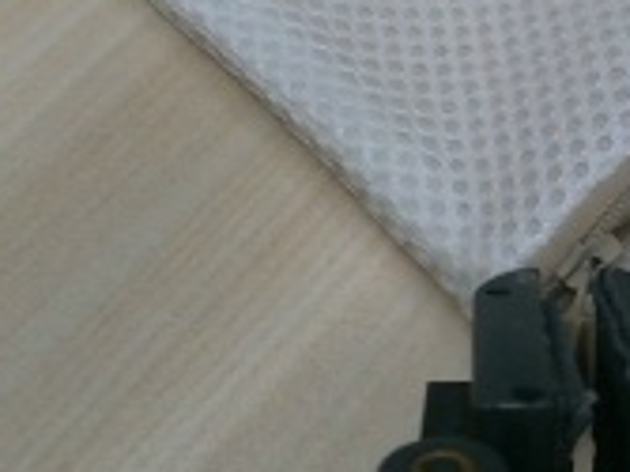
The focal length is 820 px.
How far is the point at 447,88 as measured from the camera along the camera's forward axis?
0.442ft

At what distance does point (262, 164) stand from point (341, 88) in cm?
2.1

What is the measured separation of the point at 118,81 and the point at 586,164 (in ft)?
0.270

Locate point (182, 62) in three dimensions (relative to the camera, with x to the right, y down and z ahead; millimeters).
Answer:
(-22, -31, 157)

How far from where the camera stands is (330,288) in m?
0.135

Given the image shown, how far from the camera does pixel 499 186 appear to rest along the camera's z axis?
0.124m

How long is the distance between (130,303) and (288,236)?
0.087ft

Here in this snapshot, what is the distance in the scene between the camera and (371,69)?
137 millimetres

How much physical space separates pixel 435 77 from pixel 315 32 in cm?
2.2

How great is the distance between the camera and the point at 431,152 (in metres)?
0.130

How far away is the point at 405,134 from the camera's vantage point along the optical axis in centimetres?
13.1

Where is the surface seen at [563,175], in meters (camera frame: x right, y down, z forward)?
(0.037, -0.009, 0.119)

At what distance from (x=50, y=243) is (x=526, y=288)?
0.080 m

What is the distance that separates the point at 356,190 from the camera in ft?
0.421

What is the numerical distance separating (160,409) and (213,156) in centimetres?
4.4

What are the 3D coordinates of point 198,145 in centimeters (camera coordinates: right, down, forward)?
(-1.9, -1.5, 15.0)

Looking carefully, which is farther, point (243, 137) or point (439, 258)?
point (243, 137)

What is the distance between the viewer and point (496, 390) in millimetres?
76

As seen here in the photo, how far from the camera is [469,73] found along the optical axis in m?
0.135
